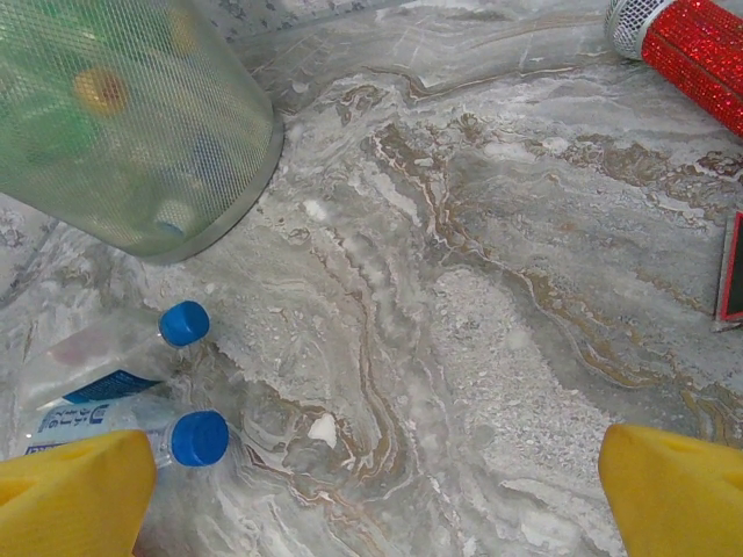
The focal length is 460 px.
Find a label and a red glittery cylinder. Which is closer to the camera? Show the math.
Label: pixel (120, 383), depth ~ 33.3 cm
Red glittery cylinder: pixel (692, 43), depth ~ 23.8 cm
Comparison: 23.8 < 33.3
Answer: red glittery cylinder
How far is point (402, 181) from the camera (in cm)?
34.3
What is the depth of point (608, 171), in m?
0.268
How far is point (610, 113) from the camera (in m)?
0.287
